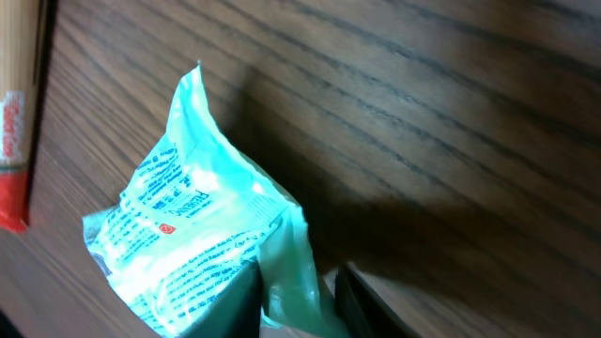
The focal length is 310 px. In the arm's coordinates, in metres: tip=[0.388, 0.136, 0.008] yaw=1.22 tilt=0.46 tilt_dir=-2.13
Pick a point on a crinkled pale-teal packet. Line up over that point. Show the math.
Crinkled pale-teal packet: pixel (205, 219)
Going straight down, the gripper lands at: (297, 279)
Offset right in the image: about -0.028 m
Offset up in the image: about 0.018 m
Image right, in the arm's axes = (cos(yaw), sin(yaw)) = (cos(1.22), sin(1.22)) = (0.344, 0.939)
Image up, in the arm's axes = (-sin(yaw), cos(yaw)) = (-0.939, 0.344)
Move = offset right * image right + offset up * image up = -0.028 * (0.344, 0.939) + 0.018 * (-0.939, 0.344) = (-0.027, -0.020) m
Target = tip + move = (0.388, 0.136) + (-0.027, -0.020) = (0.361, 0.116) m
Length of the move = sqrt((-0.027)^2 + (-0.020)^2) = 0.034 m
Lined up to begin with (within 0.02 m)? 0.034 >= 0.02, so no
